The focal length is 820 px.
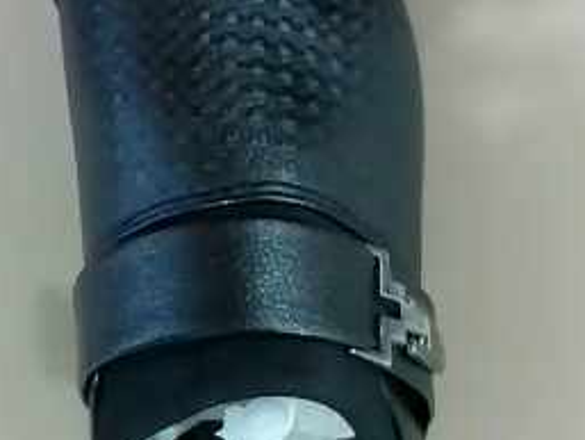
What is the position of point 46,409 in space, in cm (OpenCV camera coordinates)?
(-7.8, 6.0, 25.1)

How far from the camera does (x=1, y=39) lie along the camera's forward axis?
0.738 feet

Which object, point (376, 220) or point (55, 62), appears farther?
point (55, 62)

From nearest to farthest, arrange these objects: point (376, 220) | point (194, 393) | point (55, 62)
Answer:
1. point (194, 393)
2. point (376, 220)
3. point (55, 62)

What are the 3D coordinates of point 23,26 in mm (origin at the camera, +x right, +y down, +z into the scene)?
(-75, -57, 224)

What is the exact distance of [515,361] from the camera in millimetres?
246

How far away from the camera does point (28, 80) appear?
0.227 meters

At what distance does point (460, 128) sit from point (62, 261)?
12.3cm

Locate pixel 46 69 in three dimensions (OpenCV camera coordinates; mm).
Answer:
(-69, -44, 226)

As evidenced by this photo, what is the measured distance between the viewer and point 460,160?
9.16 inches

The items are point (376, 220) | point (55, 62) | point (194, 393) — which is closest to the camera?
point (194, 393)

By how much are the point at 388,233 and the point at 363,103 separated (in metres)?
0.028

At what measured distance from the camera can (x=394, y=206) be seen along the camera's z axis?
180 mm

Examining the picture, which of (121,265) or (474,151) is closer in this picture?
(121,265)

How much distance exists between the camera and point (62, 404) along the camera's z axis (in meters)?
0.250

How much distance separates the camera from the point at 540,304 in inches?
9.53

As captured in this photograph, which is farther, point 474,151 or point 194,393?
point 474,151

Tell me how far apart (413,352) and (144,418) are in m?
0.056

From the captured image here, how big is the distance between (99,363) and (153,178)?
0.039 m

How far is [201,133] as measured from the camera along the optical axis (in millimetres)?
162

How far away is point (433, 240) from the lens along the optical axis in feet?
0.780

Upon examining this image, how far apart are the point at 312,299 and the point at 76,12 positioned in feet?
0.281
